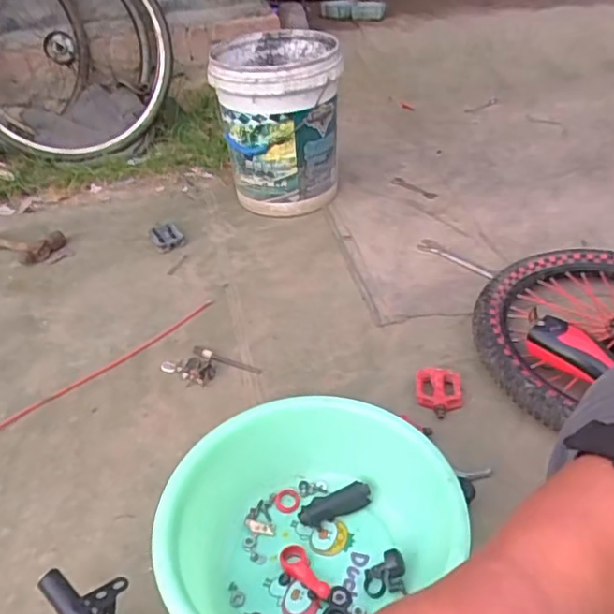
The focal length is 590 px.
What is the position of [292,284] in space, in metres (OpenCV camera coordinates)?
(-0.032, -0.050, 1.293)

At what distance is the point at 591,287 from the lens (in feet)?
3.75

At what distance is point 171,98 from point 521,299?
150.7 cm

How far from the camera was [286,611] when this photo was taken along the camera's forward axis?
720mm

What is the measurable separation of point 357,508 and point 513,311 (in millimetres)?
488

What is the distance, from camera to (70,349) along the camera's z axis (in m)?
1.13

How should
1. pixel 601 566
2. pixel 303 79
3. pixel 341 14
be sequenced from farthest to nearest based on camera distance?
pixel 341 14 → pixel 303 79 → pixel 601 566

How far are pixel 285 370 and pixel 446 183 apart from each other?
0.80 metres

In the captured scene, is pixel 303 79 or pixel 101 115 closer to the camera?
pixel 303 79

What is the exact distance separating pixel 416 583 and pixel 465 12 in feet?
6.87

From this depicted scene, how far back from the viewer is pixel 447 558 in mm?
701

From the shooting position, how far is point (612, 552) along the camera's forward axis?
9.42 inches

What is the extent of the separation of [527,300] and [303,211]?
615 mm

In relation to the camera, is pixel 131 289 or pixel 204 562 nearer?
pixel 204 562

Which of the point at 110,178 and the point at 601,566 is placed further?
the point at 110,178

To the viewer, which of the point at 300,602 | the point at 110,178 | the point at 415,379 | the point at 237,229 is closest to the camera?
the point at 300,602

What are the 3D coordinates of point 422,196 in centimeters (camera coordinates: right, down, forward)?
(29.7, -28.5, 152.6)

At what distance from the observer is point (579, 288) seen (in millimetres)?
1136

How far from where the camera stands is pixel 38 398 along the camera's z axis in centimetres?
102.2

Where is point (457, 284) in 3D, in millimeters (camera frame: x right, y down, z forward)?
(310, -47, 1224)

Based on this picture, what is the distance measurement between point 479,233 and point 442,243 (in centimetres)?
9.5

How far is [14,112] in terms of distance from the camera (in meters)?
1.81

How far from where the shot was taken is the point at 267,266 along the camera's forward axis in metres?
1.34
